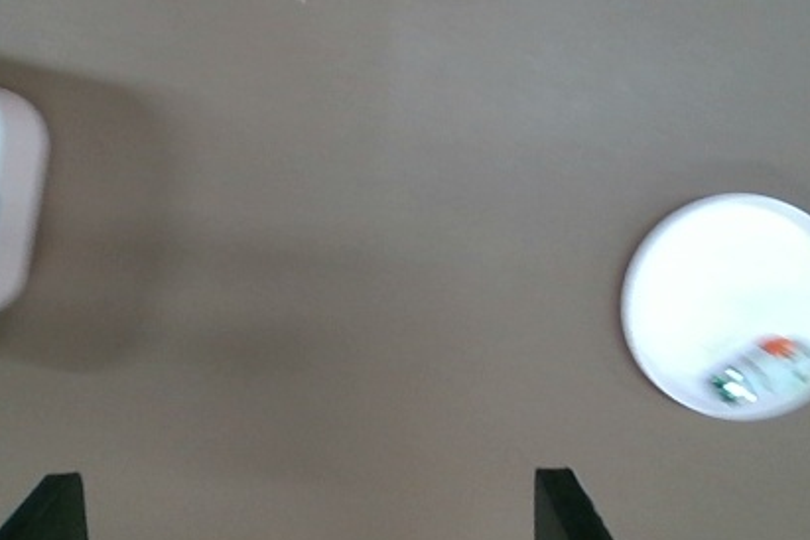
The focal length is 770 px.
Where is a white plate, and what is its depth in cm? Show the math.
Location: (740, 269)
Edges: (742, 196), (742, 418)
Span in pixels = 418 - 196 = 222 px
Real span: about 18.2 cm
Distance = focal length * real span / span in pixels = 770 * 18.2 / 222 = 63.1 cm
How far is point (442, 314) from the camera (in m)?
0.654
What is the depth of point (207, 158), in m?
0.657
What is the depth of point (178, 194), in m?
0.661
